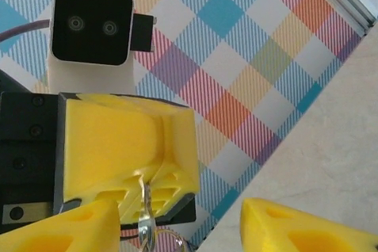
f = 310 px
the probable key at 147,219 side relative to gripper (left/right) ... left
